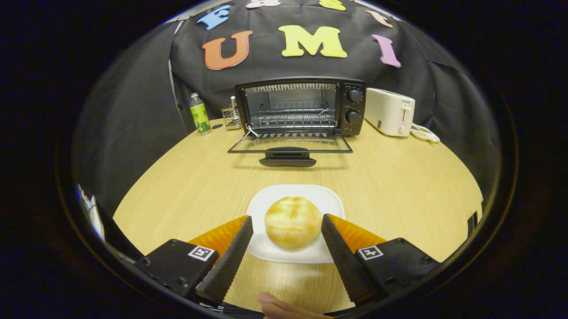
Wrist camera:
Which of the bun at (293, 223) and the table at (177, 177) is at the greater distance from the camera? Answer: the table
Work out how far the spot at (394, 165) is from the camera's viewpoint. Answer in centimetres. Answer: about 26.6 centimetres
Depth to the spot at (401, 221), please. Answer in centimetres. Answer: about 15.6 centimetres
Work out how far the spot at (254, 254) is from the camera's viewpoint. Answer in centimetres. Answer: about 14.4 centimetres
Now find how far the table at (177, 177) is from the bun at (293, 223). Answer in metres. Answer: about 0.323 metres
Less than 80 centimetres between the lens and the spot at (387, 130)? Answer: yes
